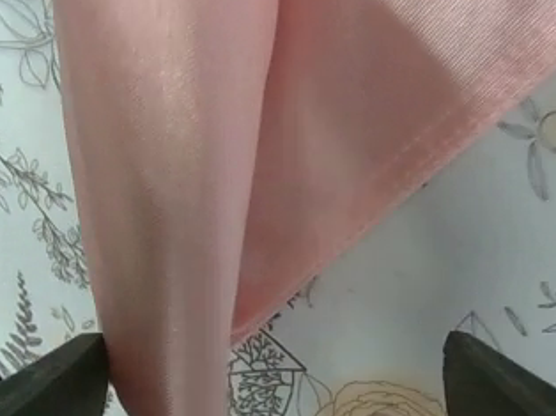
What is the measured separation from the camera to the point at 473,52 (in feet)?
0.448

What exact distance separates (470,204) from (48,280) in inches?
4.66

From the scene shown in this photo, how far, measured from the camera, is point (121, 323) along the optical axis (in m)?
0.133

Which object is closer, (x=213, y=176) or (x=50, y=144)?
(x=213, y=176)

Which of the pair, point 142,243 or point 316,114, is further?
point 316,114

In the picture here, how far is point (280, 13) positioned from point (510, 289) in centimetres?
7.6

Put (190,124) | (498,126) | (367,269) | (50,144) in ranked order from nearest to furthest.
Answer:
(190,124) < (498,126) < (367,269) < (50,144)

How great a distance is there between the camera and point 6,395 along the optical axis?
0.104m

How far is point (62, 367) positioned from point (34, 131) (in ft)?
0.268

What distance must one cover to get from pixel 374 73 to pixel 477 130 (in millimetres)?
24

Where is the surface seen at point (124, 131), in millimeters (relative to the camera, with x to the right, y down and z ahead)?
(-25, -12, 115)

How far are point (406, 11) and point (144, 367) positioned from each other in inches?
3.40

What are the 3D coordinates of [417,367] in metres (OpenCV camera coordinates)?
(0.033, 0.038, 0.163)

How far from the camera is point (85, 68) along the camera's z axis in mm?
115

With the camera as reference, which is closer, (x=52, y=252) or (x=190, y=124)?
(x=190, y=124)

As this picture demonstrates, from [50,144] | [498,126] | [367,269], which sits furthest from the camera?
[50,144]

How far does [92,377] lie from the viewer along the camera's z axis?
13.4cm

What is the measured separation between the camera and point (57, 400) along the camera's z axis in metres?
0.113

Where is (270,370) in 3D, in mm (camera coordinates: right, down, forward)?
(-2, 42, 179)

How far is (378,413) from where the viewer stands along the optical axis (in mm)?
171

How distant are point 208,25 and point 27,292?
0.122 metres

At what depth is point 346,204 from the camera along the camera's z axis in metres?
0.155

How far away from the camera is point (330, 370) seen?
0.564 feet
